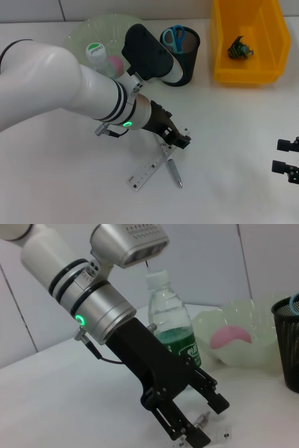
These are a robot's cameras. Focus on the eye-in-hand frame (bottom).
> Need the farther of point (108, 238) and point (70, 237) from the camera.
point (70, 237)
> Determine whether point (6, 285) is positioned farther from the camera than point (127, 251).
yes
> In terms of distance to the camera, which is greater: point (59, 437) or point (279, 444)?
point (59, 437)
